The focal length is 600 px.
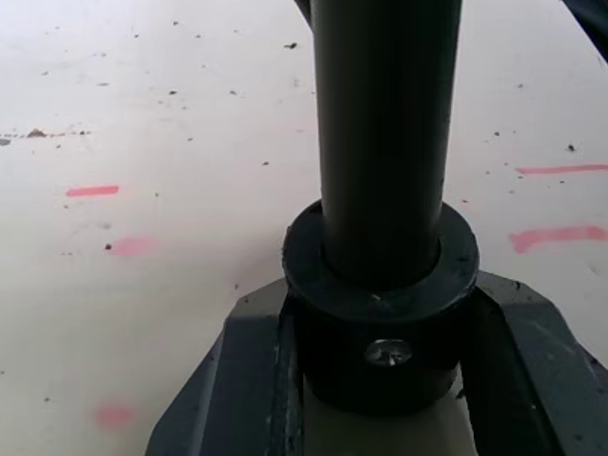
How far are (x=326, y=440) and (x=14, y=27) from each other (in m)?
0.150

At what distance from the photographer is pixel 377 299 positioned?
0.079 metres

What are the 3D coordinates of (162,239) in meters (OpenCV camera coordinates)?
(-0.029, 0.002, 0.123)

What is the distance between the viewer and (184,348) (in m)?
0.105

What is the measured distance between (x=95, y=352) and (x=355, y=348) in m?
0.050

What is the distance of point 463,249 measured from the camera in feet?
0.273

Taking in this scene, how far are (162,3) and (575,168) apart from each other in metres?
0.130

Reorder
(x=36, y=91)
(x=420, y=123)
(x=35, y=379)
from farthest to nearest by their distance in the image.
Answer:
1. (x=36, y=91)
2. (x=35, y=379)
3. (x=420, y=123)

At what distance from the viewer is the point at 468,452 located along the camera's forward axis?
0.094 metres

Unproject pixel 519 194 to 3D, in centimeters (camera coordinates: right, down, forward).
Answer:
(4.9, -0.8, 13.4)

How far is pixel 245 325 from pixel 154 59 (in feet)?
0.368

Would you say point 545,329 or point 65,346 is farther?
point 65,346

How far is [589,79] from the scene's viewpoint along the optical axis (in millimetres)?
165

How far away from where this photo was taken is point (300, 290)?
81 mm

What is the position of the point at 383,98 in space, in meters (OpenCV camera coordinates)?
(0.009, -0.014, 0.066)

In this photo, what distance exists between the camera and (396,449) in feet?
0.308

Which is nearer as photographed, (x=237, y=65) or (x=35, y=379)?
(x=35, y=379)

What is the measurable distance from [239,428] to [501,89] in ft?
0.425

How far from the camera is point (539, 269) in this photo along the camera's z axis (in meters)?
0.119

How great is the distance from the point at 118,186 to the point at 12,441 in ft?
0.193

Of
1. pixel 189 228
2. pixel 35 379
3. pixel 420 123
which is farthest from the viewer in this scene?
pixel 189 228

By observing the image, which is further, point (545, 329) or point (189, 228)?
point (189, 228)

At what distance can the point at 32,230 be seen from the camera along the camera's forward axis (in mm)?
123
